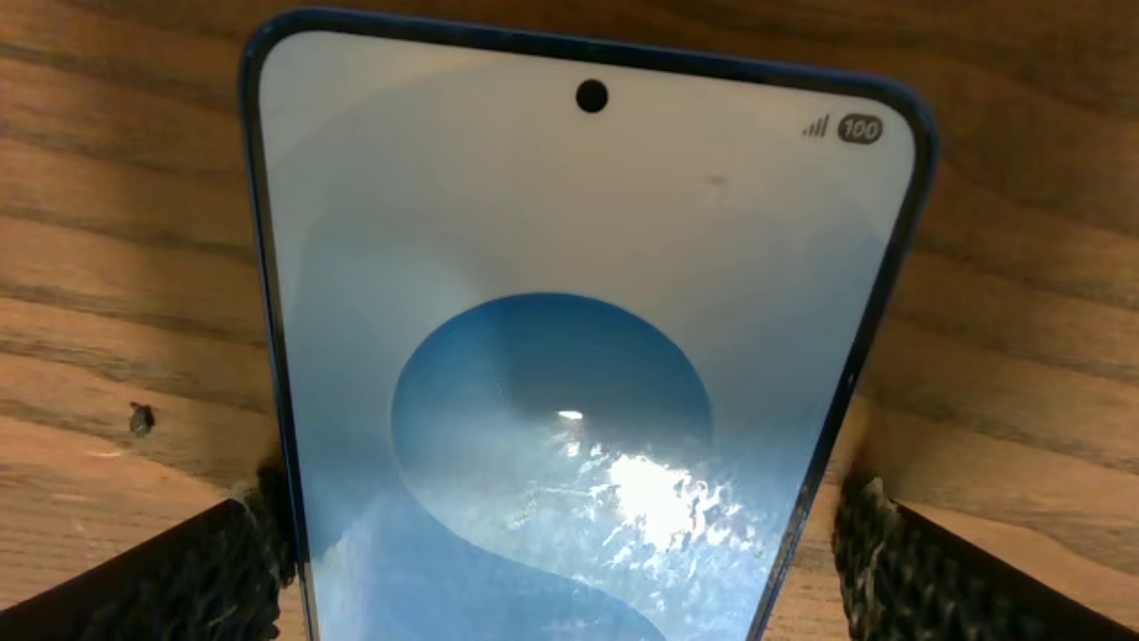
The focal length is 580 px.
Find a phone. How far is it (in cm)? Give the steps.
Location: (588, 223)
Opposite edges: (269, 324), (876, 324)
Size in pixels = 876 - 269 = 607 px
Actual size ≈ 7.8 cm
Depth = focal length * actual size / size in pixels = 580 * 7.8 / 607 = 7.5 cm
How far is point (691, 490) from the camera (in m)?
0.084
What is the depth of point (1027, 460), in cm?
8.9
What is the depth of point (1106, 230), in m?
0.074
